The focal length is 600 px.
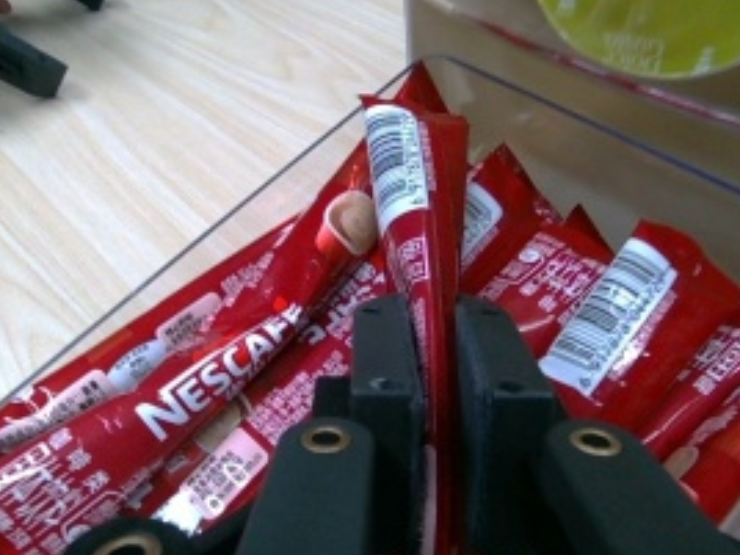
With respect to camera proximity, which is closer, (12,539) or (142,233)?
(12,539)

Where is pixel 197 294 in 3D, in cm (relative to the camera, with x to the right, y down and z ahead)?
(-4.0, 0.4, 13.9)

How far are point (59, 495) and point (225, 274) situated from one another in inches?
2.30

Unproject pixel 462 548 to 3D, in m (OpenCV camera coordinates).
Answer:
(0.013, 0.037, 0.080)

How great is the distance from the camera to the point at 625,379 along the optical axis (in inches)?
4.27

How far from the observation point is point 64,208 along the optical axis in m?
0.27

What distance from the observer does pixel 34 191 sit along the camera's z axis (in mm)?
276

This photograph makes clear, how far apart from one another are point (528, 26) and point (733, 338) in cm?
7.3

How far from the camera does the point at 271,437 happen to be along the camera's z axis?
4.71 inches

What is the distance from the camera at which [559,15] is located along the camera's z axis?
113 millimetres

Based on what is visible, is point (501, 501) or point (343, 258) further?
point (343, 258)

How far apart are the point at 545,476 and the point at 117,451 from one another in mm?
79

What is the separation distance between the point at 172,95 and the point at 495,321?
276 mm

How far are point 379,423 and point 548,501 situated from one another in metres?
0.02

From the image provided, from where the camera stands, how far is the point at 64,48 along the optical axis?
14.21 inches

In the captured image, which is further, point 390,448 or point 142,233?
point 142,233

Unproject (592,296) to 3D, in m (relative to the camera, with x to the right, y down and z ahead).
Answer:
(0.043, 0.004, 0.117)

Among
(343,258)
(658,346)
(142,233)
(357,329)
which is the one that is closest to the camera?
(357,329)

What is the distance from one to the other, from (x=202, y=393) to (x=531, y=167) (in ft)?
0.34

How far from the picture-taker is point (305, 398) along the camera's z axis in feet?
0.40

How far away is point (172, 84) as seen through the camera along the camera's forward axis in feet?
1.06

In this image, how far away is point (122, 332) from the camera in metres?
0.13

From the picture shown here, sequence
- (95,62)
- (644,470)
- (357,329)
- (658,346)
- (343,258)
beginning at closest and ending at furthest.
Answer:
(644,470) → (357,329) → (658,346) → (343,258) → (95,62)
